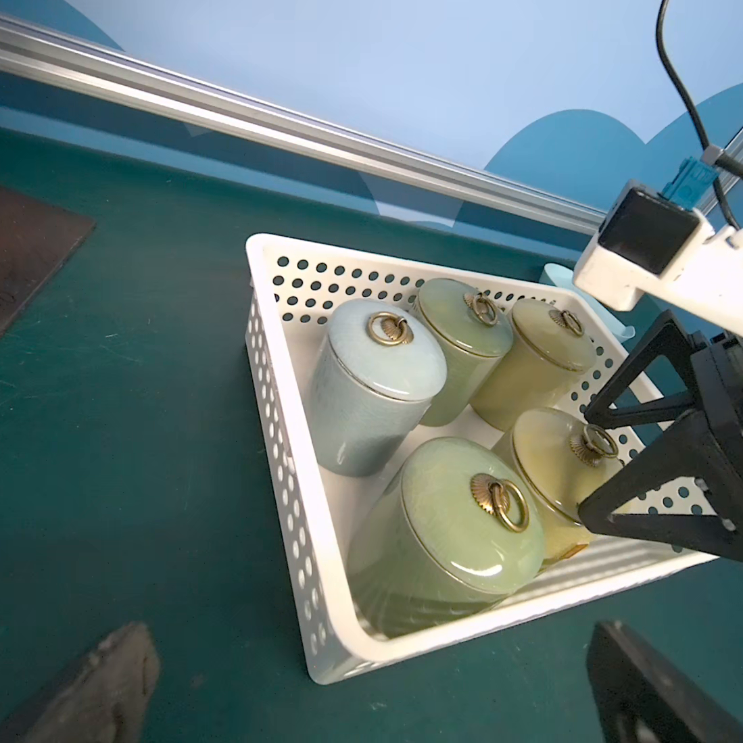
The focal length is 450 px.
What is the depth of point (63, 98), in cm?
39.9
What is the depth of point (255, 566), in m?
0.246
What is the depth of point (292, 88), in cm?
46.3
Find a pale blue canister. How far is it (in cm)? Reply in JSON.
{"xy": [379, 368], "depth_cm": 24.9}
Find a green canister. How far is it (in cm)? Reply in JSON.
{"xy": [460, 315], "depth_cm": 31.1}
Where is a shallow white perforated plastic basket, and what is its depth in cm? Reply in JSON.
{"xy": [307, 278], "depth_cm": 33.3}
